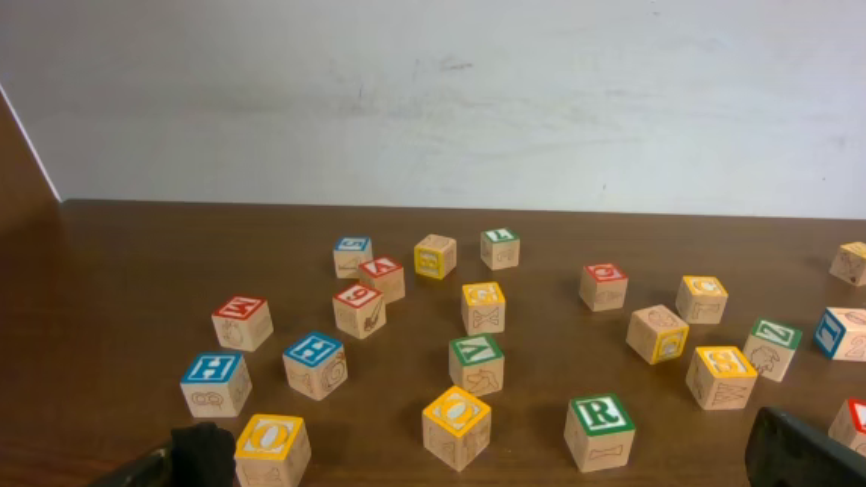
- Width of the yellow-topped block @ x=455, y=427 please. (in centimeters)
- Around 4.6 cm across.
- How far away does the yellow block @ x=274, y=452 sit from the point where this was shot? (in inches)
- Somewhere near 10.4 in.
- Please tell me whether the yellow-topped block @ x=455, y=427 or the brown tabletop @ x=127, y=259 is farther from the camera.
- That's the brown tabletop.
